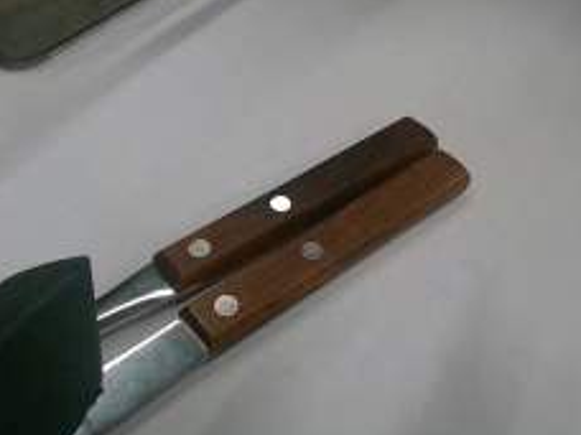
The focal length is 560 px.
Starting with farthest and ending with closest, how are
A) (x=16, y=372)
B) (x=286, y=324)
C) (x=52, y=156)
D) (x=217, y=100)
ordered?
1. (x=217, y=100)
2. (x=52, y=156)
3. (x=286, y=324)
4. (x=16, y=372)

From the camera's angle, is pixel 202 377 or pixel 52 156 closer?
pixel 202 377

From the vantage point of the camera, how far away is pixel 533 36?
0.245 m

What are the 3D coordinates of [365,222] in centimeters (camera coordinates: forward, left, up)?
(15.5, -2.1, -0.1)

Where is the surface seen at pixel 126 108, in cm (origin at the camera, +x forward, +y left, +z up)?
(19.2, 5.6, 3.7)

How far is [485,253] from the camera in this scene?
0.163 meters

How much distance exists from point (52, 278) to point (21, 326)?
0.036ft

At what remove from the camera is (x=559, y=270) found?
0.527 ft

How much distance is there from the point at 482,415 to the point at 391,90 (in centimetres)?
12.6

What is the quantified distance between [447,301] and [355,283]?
1.02 inches

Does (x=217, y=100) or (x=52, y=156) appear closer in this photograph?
(x=52, y=156)

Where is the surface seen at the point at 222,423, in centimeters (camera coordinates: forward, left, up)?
(12.5, 1.5, -4.7)

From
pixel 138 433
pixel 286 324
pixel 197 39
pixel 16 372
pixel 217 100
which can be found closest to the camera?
pixel 16 372

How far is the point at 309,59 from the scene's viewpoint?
0.719 ft

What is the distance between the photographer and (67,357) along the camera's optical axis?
0.076 m

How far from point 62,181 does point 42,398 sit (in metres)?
0.110

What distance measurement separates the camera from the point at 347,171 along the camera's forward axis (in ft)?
0.545

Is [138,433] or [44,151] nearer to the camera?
[138,433]

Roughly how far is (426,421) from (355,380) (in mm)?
19

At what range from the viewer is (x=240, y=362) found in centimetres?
13.5

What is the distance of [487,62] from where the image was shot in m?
0.229

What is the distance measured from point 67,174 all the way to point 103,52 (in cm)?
6.4

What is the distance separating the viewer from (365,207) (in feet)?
0.518
